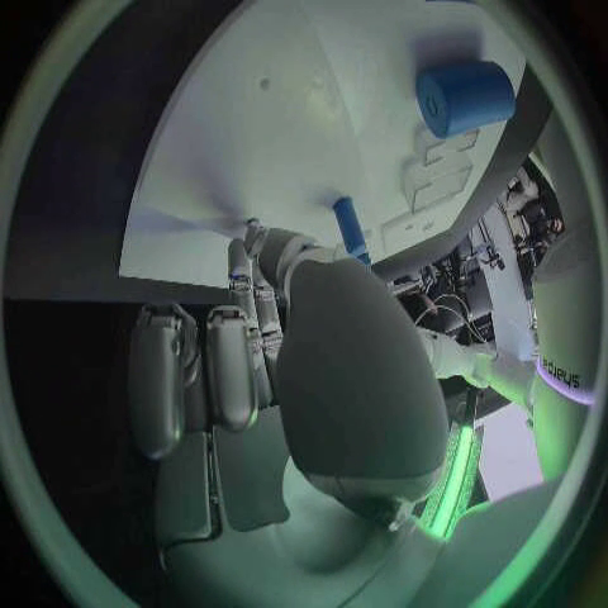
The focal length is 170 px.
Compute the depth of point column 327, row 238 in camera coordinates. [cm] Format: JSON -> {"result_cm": 18.6}
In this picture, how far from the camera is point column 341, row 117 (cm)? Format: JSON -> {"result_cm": 7.2}
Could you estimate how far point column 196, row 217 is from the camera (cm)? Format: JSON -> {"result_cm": 9.9}
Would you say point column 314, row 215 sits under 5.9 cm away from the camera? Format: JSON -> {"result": false}
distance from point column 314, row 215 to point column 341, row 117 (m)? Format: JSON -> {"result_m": 0.075}
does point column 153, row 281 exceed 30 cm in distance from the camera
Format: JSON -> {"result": false}
